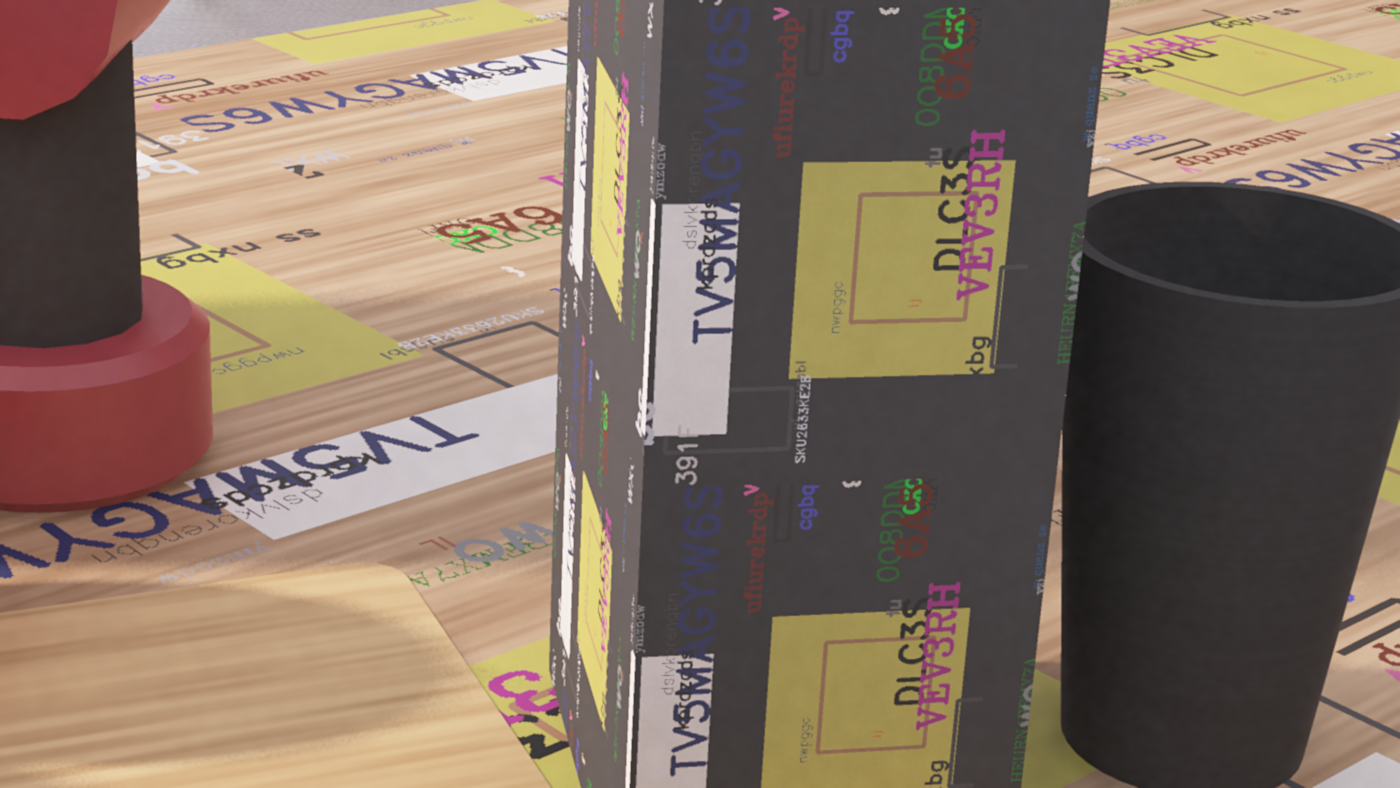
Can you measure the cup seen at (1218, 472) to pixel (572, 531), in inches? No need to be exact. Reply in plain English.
I'd say 5 inches.
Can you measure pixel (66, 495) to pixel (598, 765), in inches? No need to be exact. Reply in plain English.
I'd say 7 inches.
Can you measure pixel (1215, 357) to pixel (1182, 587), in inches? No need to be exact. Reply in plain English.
I'd say 2 inches.
